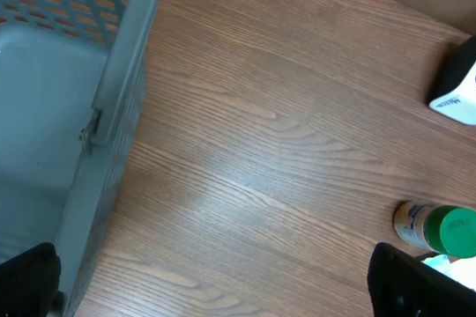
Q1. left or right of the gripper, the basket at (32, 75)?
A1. Left

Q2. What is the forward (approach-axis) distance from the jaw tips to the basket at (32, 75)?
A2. 34.6 cm

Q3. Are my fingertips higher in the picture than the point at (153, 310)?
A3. Yep

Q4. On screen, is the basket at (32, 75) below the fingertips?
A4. Nope

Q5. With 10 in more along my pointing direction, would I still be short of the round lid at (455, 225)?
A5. Nope

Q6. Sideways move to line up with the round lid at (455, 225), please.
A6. Right by 32.9 cm

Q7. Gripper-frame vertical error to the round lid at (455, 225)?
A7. Down by 16.6 cm

